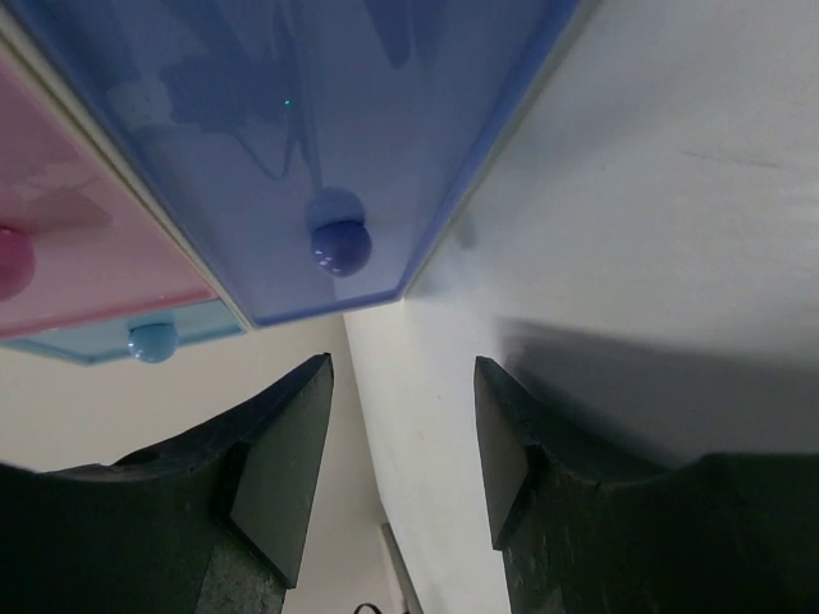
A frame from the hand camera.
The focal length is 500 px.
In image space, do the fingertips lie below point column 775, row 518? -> No
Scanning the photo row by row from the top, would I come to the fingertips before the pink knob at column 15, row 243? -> No
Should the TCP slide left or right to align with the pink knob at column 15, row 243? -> Left
